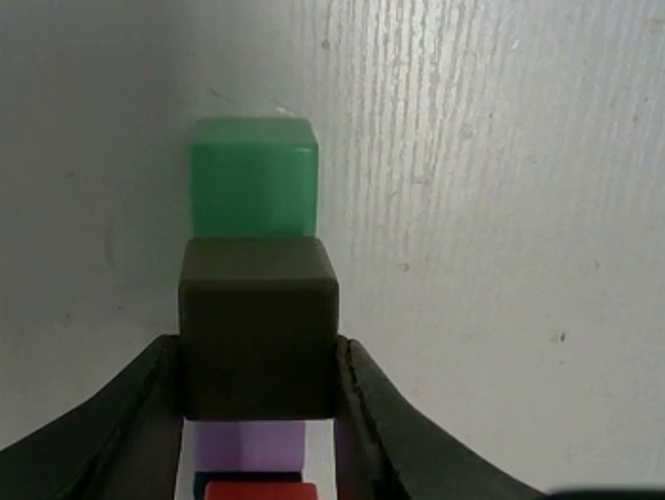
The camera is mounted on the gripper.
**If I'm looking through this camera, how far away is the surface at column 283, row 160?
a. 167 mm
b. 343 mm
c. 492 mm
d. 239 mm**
a.

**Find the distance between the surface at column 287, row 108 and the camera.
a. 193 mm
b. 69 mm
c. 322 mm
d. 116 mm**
a.

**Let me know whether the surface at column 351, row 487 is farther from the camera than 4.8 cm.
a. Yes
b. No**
a.

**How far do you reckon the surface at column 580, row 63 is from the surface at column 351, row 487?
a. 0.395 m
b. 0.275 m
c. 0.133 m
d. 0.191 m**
c.

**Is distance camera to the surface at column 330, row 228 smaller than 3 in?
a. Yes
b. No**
b.

